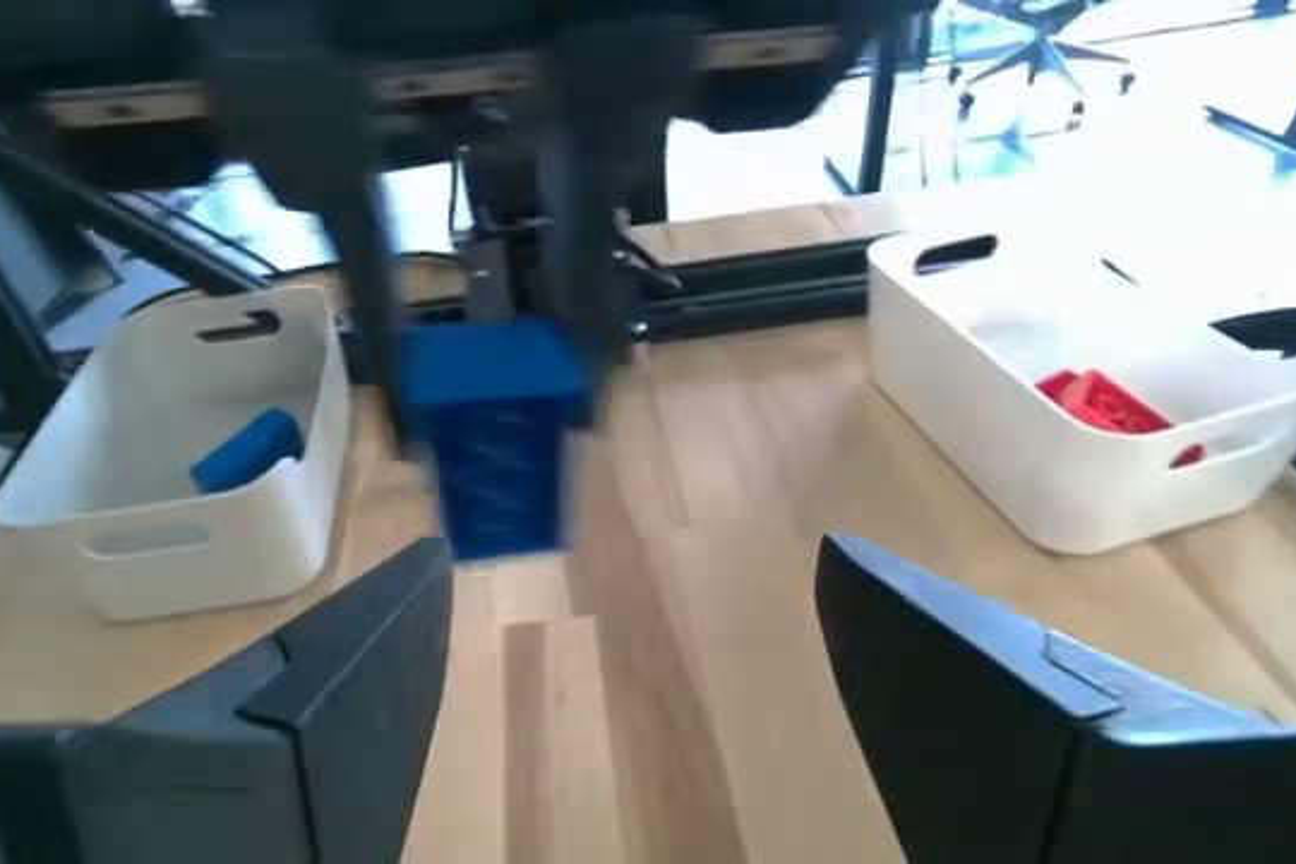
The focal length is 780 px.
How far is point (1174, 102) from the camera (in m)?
2.953
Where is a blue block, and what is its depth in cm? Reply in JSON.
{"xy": [248, 445], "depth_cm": 44.5}
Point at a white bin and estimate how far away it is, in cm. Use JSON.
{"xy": [166, 550], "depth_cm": 35.8}
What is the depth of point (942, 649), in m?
0.076
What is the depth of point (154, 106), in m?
0.143
